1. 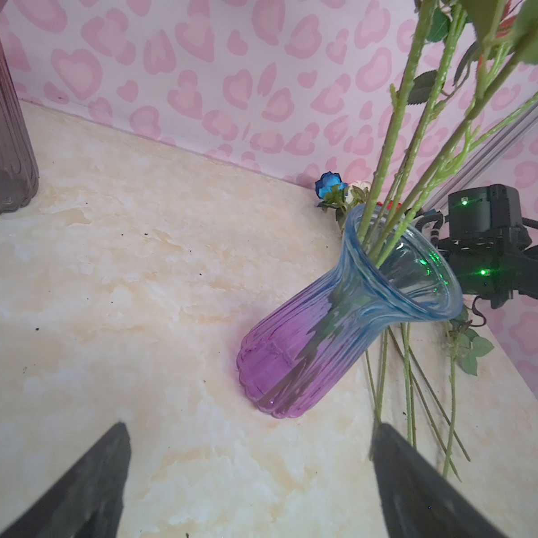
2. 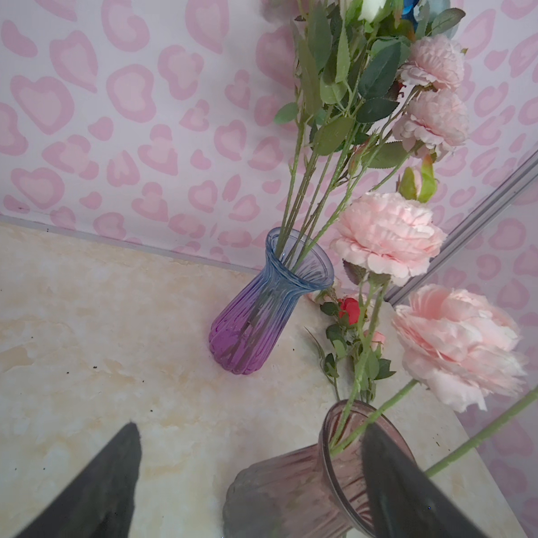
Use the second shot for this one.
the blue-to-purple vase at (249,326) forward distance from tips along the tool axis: 30 centimeters.
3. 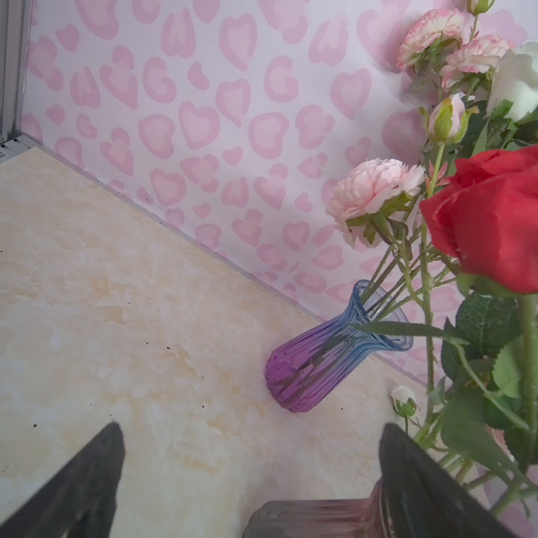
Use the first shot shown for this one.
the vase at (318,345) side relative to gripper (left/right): Right.
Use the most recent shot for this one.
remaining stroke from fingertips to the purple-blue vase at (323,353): 28 centimeters.
